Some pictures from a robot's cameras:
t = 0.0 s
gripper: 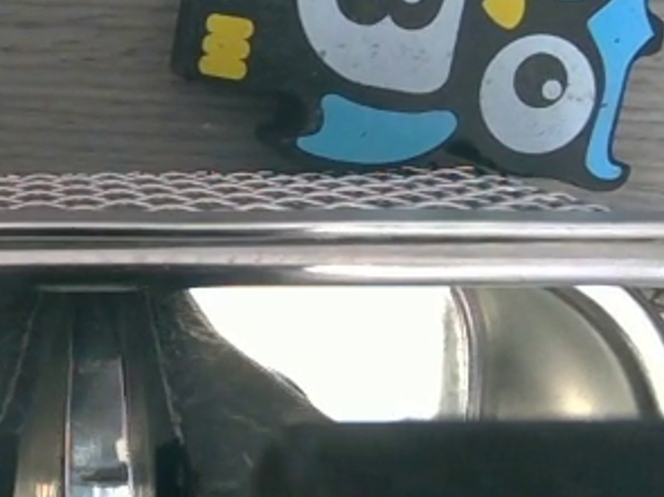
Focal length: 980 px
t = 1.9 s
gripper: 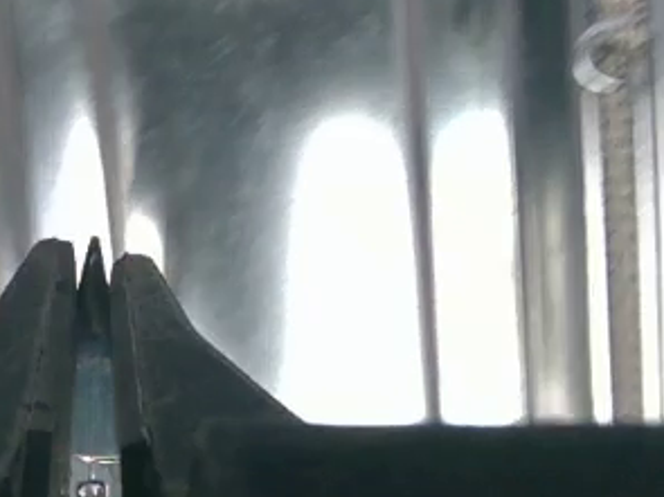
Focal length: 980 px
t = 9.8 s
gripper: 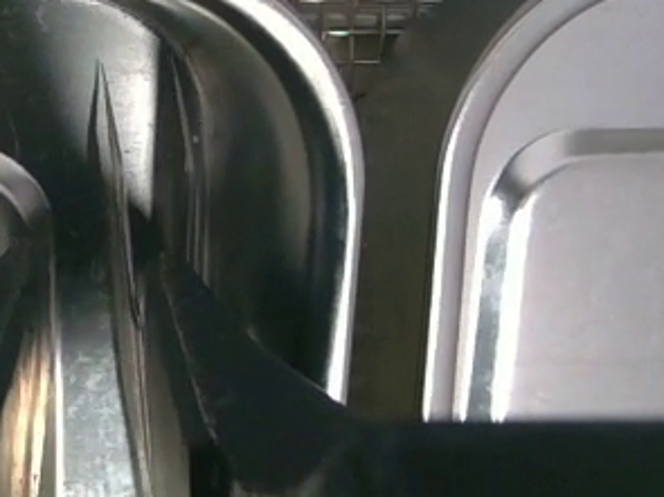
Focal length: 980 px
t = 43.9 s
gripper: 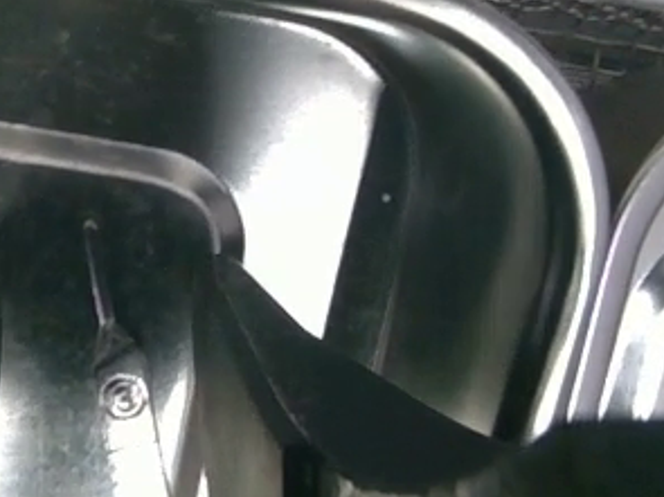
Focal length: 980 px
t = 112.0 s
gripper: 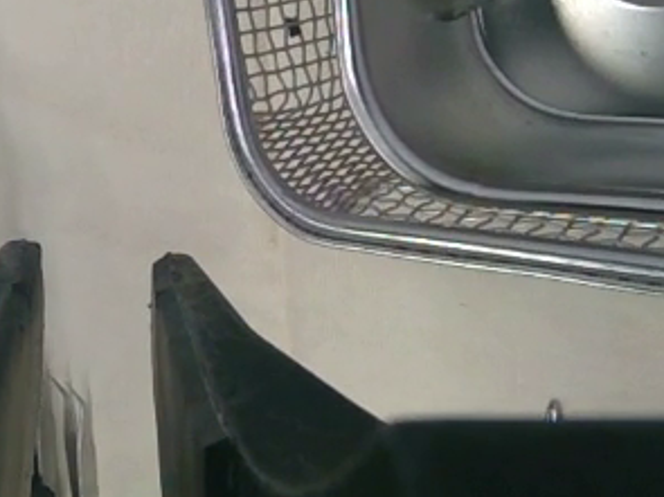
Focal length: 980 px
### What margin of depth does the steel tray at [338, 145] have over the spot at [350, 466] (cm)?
16.4 centimetres

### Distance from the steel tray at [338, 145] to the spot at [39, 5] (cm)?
17.5 centimetres

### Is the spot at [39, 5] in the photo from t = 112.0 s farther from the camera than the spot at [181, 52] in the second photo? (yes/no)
yes

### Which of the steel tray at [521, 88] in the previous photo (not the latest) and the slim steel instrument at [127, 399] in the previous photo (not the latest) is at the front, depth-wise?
the steel tray

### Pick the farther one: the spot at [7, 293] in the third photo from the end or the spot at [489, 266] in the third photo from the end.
the spot at [489, 266] in the third photo from the end

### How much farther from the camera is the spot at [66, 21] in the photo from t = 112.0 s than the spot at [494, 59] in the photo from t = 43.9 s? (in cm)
21.2 centimetres

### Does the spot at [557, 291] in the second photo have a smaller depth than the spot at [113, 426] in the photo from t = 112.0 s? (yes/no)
yes

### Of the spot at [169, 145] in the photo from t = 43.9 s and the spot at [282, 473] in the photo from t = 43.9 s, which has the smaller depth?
the spot at [282, 473] in the photo from t = 43.9 s

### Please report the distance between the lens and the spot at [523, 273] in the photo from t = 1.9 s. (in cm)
30.4 centimetres

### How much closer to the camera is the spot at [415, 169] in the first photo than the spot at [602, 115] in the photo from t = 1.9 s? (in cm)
12.0 centimetres

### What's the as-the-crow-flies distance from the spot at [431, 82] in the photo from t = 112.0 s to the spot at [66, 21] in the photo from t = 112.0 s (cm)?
15.6 centimetres

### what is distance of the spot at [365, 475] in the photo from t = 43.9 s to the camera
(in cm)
6.6 centimetres

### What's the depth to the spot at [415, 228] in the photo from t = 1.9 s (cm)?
29.9 centimetres

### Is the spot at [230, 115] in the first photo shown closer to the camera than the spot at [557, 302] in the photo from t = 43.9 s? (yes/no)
no

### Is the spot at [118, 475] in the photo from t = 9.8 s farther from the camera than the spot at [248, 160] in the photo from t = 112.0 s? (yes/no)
no

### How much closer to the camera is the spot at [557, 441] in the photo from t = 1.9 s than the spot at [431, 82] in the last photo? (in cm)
19.1 centimetres

